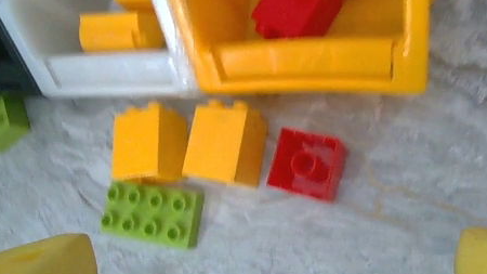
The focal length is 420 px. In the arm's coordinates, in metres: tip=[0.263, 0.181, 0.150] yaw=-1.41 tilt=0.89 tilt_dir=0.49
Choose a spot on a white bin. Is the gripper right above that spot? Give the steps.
White bin: pixel (107, 72)
Spot straight below the gripper: (375, 254)
Error right in the image ≈ -0.141 m
Error up in the image ≈ 0.107 m
Image right, in the arm's axes = (cos(yaw), sin(yaw)) = (cos(-1.41), sin(-1.41)) = (0.160, -0.987)
Image up, in the arm's axes = (-sin(yaw), cos(yaw)) = (0.987, 0.160)
Move = error right × image right + error up × image up = -0.141 × (0.160, -0.987) + 0.107 × (0.987, 0.160) = (0.083, 0.156) m
New position = tip + move = (0.263, 0.181) + (0.083, 0.156) = (0.346, 0.337) m
Length of the move = √(0.083² + 0.156²) = 0.177 m
Lined up (within 0.02 m)? 0.177 ≥ 0.02, so no
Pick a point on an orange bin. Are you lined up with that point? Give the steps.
Orange bin: pixel (307, 64)
Spot straight below the gripper: (375, 254)
Error right in the image ≈ -0.016 m
Error up in the image ≈ 0.088 m
Image right, in the arm's axes = (cos(yaw), sin(yaw)) = (cos(-1.41), sin(-1.41)) = (0.160, -0.987)
Image up, in the arm's axes = (-sin(yaw), cos(yaw)) = (0.987, 0.160)
Move = error right × image right + error up × image up = -0.016 × (0.160, -0.987) + 0.088 × (0.987, 0.160) = (0.084, 0.030) m
New position = tip + move = (0.263, 0.181) + (0.084, 0.030) = (0.347, 0.211) m
Length of the move = √(0.084² + 0.030²) = 0.089 m
Lined up (within 0.02 m)? 0.089 ≥ 0.02, so no
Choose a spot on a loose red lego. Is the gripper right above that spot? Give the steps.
Loose red lego: pixel (306, 162)
Spot straight below the gripper: (375, 254)
Error right in the image ≈ -0.026 m
Error up in the image ≈ 0.045 m
Image right, in the arm's axes = (cos(yaw), sin(yaw)) = (cos(-1.41), sin(-1.41)) = (0.160, -0.987)
Image up, in the arm's axes = (-sin(yaw), cos(yaw)) = (0.987, 0.160)
Move = error right × image right + error up × image up = -0.026 × (0.160, -0.987) + 0.045 × (0.987, 0.160) = (0.040, 0.033) m
New position = tip + move = (0.263, 0.181) + (0.040, 0.033) = (0.303, 0.214) m
Length of the move = √(0.040² + 0.033²) = 0.052 m
Lined up (within 0.02 m)? 0.052 ≥ 0.02, so no
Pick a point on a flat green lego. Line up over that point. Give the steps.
Flat green lego: pixel (152, 212)
Spot straight below the gripper: (375, 254)
Error right in the image ≈ -0.125 m
Error up in the image ≈ 0.026 m
Image right, in the arm's axes = (cos(yaw), sin(yaw)) = (cos(-1.41), sin(-1.41)) = (0.160, -0.987)
Image up, in the arm's axes = (-sin(yaw), cos(yaw)) = (0.987, 0.160)
Move = error right × image right + error up × image up = -0.125 × (0.160, -0.987) + 0.026 × (0.987, 0.160) = (0.006, 0.128) m
New position = tip + move = (0.263, 0.181) + (0.006, 0.128) = (0.269, 0.309) m
Length of the move = √(0.006² + 0.128²) = 0.128 m
Lined up to begin with (within 0.02 m)? 0.128 ≥ 0.02, so no
